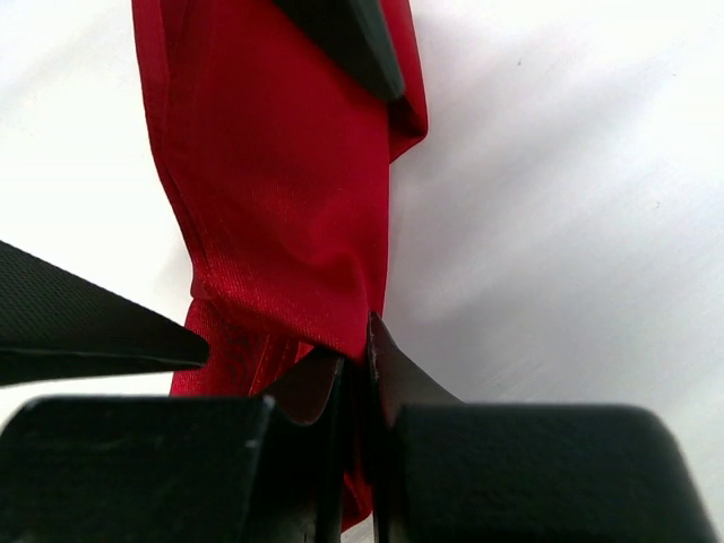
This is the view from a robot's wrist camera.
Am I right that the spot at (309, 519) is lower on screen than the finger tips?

Yes.

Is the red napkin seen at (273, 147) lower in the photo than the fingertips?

No.

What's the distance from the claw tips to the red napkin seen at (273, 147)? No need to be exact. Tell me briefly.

Measured at the fingertips, my distance to the red napkin seen at (273, 147) is 6 cm.

